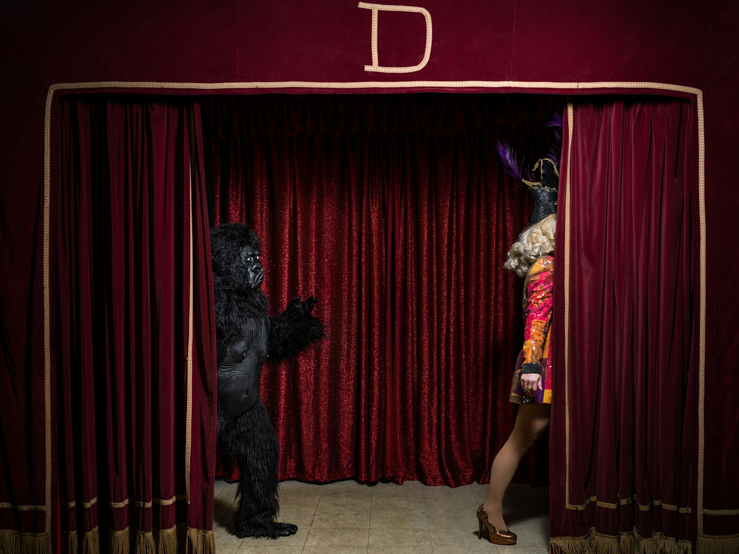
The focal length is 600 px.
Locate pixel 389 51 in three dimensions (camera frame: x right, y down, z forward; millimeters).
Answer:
(75, -833, 2203)

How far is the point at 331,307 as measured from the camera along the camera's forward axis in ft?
11.1

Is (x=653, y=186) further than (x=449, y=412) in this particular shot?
No

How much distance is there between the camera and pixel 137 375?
2.30 metres

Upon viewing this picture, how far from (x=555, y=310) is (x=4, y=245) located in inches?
82.5

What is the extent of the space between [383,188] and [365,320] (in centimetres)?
75

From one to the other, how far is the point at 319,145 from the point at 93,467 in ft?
6.52

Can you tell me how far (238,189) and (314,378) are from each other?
3.78 feet

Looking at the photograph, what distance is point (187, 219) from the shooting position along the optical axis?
7.47ft

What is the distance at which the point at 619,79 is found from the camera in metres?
2.22

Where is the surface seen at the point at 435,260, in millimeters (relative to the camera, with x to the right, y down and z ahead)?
(375, -94, 3379)

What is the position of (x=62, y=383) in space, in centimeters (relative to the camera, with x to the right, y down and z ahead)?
(-116, 40, 227)

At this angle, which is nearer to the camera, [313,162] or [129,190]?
[129,190]

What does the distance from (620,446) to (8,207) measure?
8.18 ft

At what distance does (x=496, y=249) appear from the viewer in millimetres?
3385

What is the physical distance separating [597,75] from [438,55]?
60 cm

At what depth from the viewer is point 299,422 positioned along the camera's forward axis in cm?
339

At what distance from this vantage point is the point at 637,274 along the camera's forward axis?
230 cm

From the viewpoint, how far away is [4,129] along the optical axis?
224cm

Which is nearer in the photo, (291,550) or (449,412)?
(291,550)

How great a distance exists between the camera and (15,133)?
224 centimetres
